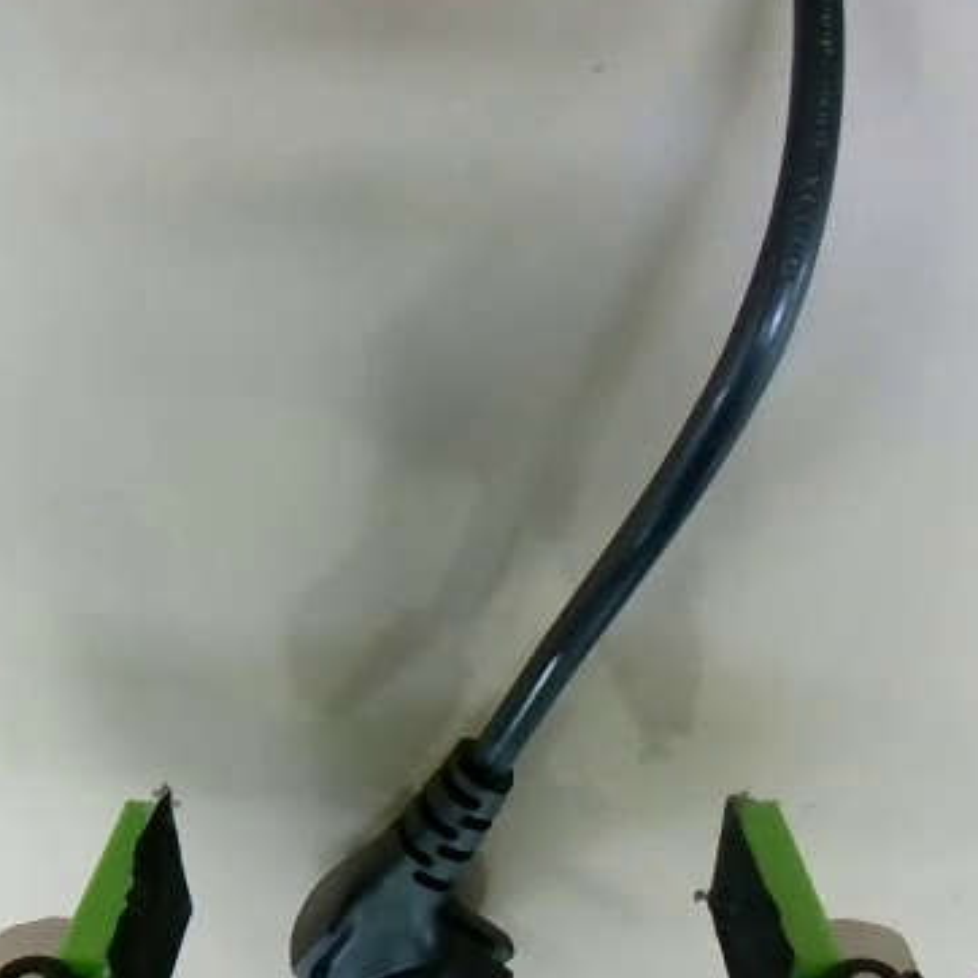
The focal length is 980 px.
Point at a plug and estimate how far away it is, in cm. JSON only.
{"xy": [401, 971], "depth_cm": 15.4}
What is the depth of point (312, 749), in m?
0.167
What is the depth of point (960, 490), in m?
0.134
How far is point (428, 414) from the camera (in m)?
0.140
